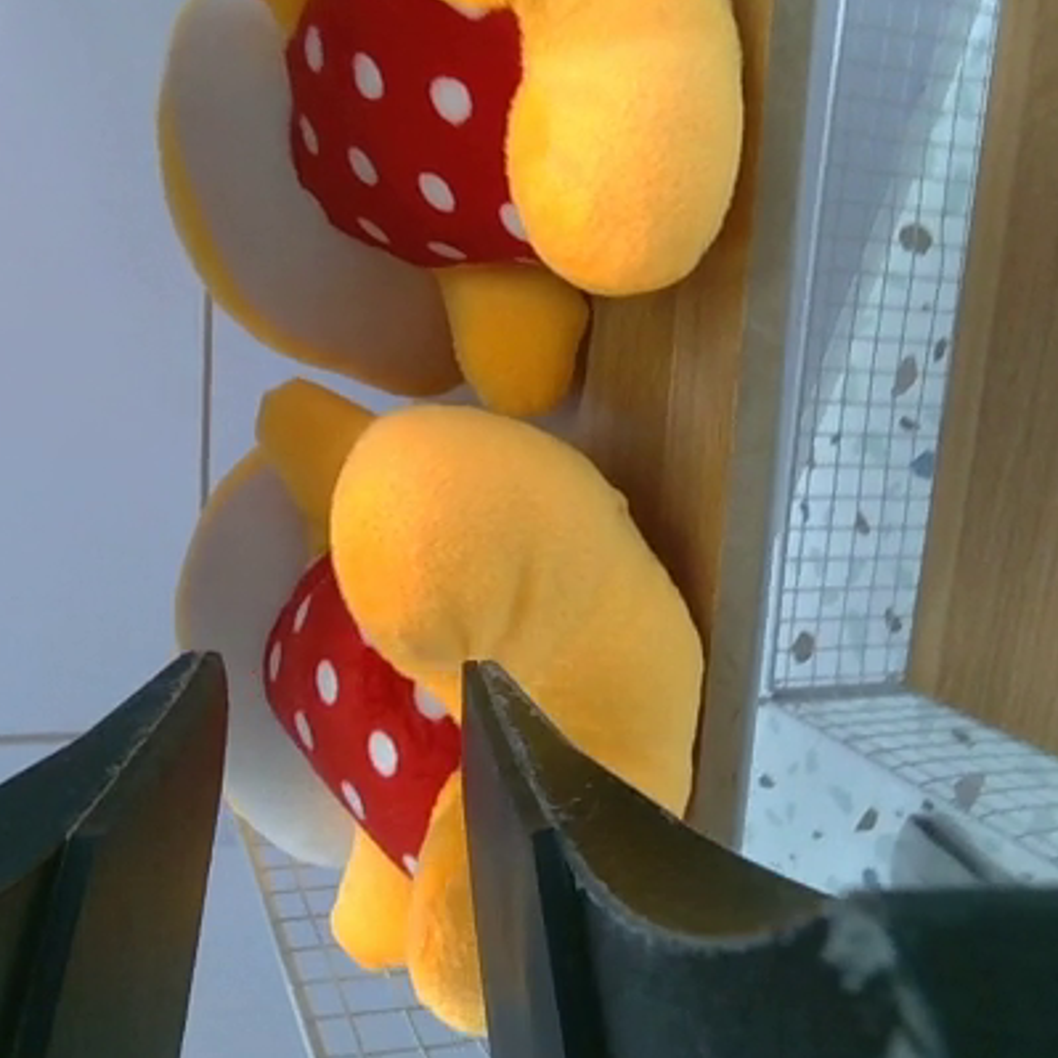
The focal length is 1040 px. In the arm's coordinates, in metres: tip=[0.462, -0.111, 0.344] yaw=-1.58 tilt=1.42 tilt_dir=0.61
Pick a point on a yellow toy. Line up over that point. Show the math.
Yellow toy: at (449, 115)
Going straight down, the gripper lands at: (567, 676)
Offset right in the picture ≈ -0.013 m
Offset up in the picture ≈ 0.094 m
Picture right, in the arm's axes = (cos(yaw), sin(yaw)) = (cos(-1.58), sin(-1.58)) = (-0.009, -1.000)
Picture up, in the arm's axes = (-sin(yaw), cos(yaw)) = (1.000, -0.009)
Move = offset right · picture right + offset up · picture up = -0.013 · (-0.009, -1.000) + 0.094 · (1.000, -0.009) = (0.094, 0.012) m
New position = tip + move = (0.462, -0.111) + (0.094, 0.012) = (0.556, -0.099) m
Distance to move = √(0.094² + 0.012²) = 0.095 m
Lined up before moving (within 0.02 m)? 0.095 ≥ 0.02, so no
